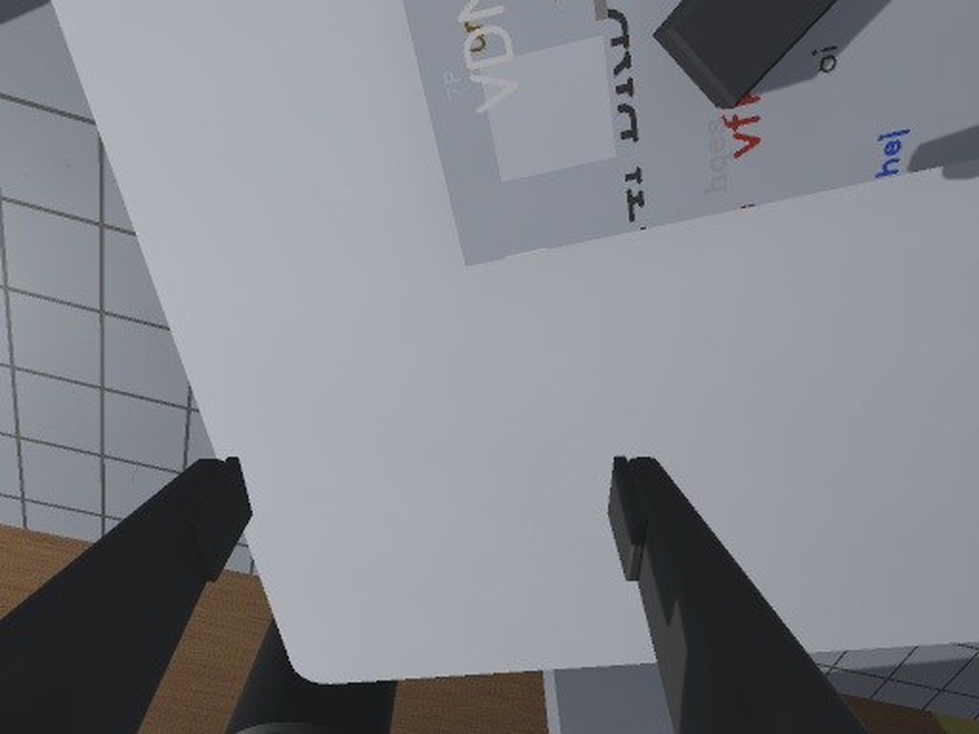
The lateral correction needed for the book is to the right.
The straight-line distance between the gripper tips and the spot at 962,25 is 19.7 cm.
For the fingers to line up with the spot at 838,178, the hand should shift 12.3 cm to the right.
